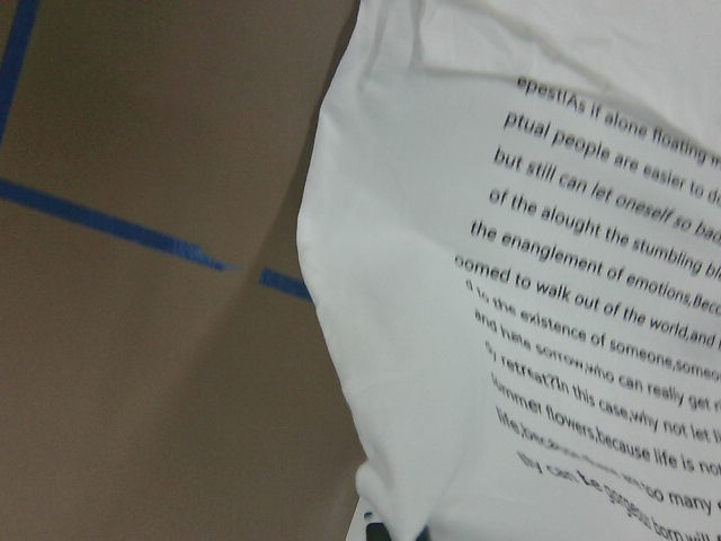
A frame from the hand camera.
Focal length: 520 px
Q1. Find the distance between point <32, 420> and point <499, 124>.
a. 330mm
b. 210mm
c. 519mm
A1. a

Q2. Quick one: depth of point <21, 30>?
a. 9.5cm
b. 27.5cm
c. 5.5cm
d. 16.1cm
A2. b

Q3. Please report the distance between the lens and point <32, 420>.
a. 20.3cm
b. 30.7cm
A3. b

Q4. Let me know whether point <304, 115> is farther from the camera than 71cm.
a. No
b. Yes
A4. a

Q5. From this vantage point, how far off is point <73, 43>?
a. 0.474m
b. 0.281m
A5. b

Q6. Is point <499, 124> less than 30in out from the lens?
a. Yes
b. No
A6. a

